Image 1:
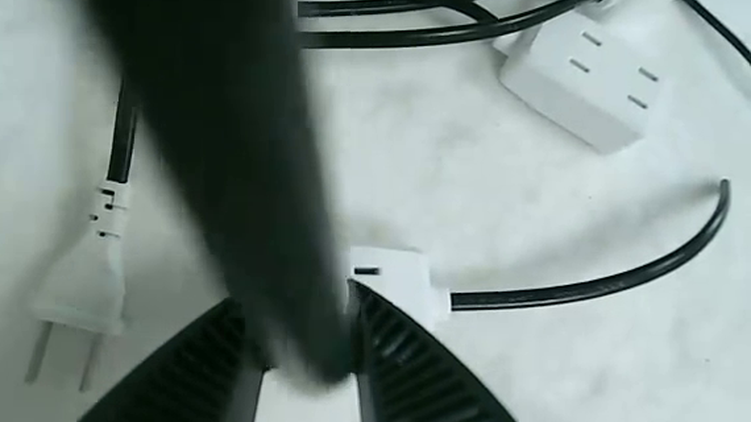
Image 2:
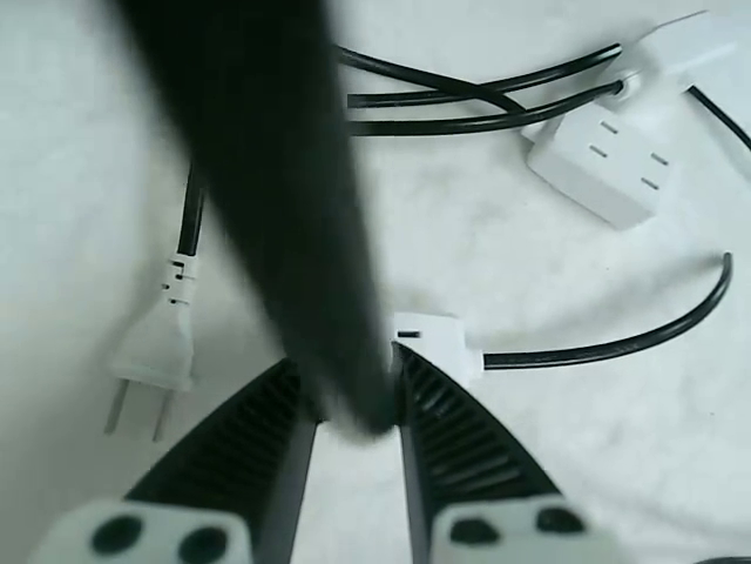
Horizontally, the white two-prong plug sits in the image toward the left.
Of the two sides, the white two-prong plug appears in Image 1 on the left.
